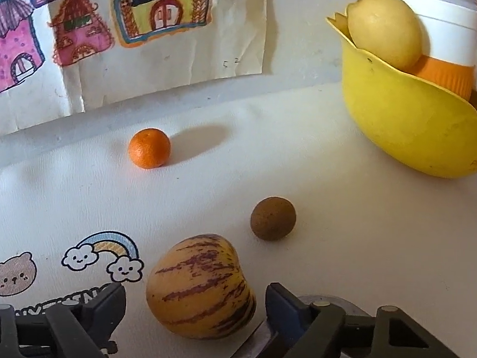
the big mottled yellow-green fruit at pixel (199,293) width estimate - 4.7 cm
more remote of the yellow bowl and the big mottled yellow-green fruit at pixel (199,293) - the yellow bowl
